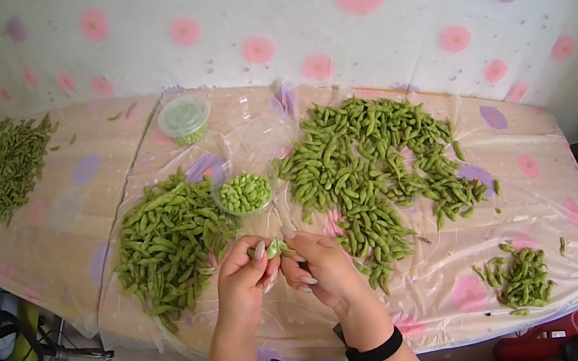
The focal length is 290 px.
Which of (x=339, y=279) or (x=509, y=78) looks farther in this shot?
(x=509, y=78)

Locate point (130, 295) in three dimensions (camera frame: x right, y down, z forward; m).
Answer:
(-0.290, 0.205, 0.442)

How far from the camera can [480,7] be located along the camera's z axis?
0.452 m

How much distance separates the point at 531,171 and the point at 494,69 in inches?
11.48

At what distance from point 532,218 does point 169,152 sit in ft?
2.700

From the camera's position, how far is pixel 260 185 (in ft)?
1.703

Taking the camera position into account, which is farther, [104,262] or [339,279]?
[104,262]

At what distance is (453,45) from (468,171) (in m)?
0.305

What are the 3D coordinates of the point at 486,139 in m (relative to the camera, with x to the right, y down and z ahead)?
(0.486, -0.100, 0.599)

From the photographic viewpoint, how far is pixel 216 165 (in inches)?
23.20

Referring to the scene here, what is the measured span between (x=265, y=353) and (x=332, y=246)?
0.229 m

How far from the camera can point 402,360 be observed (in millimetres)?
294

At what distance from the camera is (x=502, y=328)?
373 millimetres

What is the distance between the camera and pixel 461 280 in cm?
43.3

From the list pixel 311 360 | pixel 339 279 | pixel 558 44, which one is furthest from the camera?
pixel 558 44

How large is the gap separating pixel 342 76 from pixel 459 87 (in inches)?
12.96

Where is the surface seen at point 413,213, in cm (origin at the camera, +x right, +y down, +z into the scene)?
(23.1, 6.2, 50.9)

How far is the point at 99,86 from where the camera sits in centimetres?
71.0

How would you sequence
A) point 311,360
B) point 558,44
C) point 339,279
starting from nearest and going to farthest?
1. point 339,279
2. point 311,360
3. point 558,44

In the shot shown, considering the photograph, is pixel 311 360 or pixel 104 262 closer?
pixel 311 360

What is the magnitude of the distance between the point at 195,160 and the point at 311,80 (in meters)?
0.337

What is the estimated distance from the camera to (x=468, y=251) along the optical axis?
46.0 centimetres

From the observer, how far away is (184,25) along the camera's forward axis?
562 millimetres
